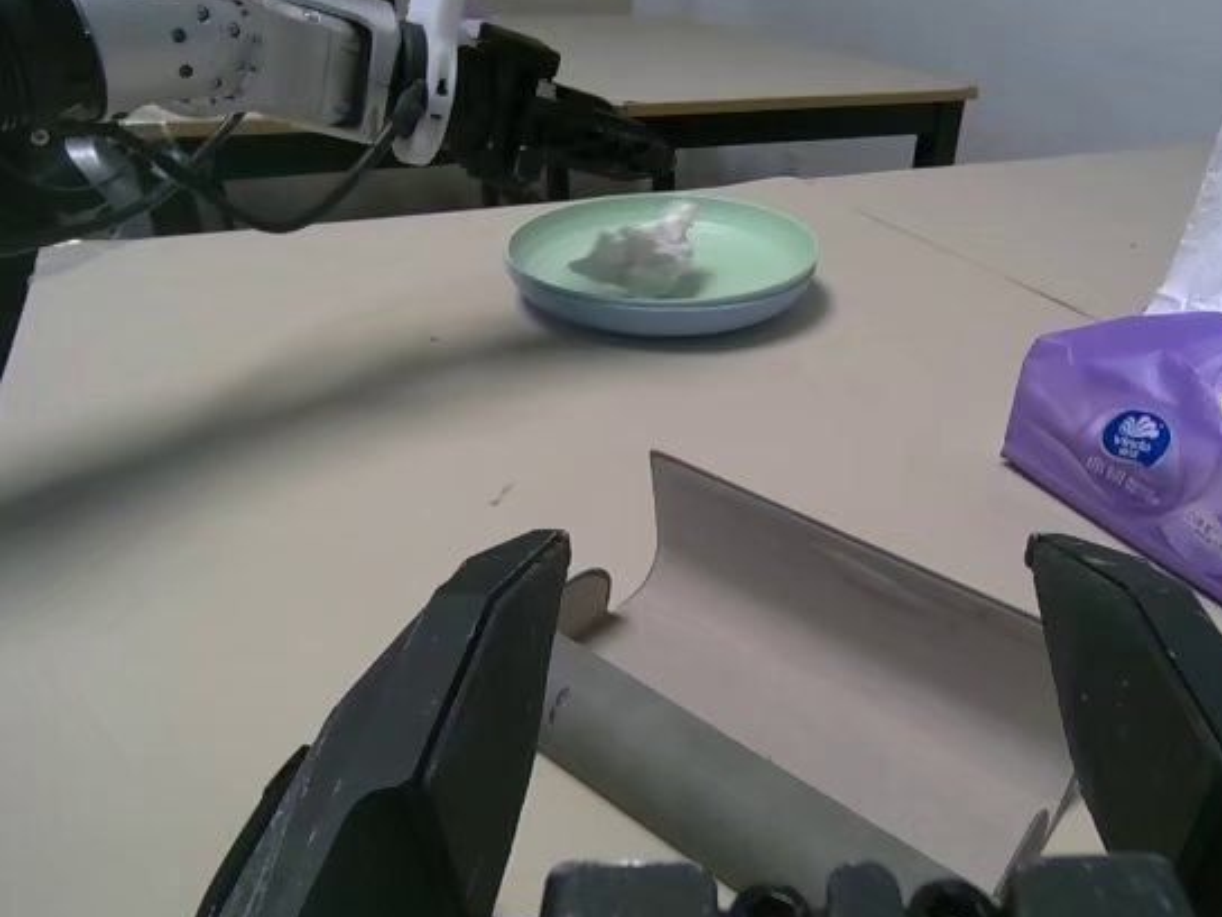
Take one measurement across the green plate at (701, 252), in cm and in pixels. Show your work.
Real span ≈ 18.8 cm
Edge pixels: (510, 240), (815, 260)
Span in the image = √((815 − 510)² + (260 − 240)²) = 306 px
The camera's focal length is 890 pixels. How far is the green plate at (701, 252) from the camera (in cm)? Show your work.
Depth = focal length × real span ÷ span in the image = 890 × 18.8 ÷ 306 = 54.7 cm
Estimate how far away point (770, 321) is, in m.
0.532
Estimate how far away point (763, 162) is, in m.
1.919
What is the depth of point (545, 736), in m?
0.246
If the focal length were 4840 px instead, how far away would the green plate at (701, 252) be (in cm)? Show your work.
Depth = focal length × real span ÷ span in the image = 4840 × 18.8 ÷ 306 = 297.4 cm
